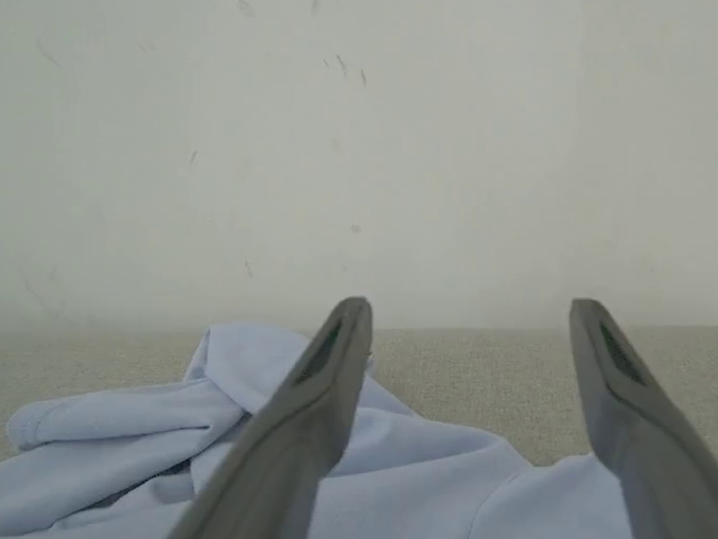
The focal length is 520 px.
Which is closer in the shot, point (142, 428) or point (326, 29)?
point (142, 428)

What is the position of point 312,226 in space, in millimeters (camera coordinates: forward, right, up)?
(573, -47, 45)

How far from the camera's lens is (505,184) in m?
0.50

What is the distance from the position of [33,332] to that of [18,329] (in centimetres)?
1.8

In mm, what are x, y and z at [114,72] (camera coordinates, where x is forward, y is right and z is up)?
(540, -227, 186)

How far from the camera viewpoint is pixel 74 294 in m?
0.68

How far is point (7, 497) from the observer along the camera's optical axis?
11.91 inches

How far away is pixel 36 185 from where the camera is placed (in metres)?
0.62

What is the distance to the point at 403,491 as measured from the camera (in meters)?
0.27

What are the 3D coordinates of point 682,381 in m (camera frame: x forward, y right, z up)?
(0.336, 0.226, -0.081)

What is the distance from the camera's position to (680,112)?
1.421 ft

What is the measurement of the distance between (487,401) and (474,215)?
0.782ft

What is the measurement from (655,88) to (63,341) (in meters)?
0.57

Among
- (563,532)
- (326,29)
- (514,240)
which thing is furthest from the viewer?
(514,240)

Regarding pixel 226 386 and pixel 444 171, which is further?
pixel 444 171

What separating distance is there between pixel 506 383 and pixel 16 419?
30.6 cm

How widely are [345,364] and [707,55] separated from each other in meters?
0.48

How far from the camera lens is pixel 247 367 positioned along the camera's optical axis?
33.7 centimetres

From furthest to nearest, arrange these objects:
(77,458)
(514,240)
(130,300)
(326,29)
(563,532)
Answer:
1. (130,300)
2. (514,240)
3. (326,29)
4. (77,458)
5. (563,532)

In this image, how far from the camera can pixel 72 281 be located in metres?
0.67

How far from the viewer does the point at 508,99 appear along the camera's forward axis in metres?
0.47

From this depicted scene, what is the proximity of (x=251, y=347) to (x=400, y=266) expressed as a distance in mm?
252
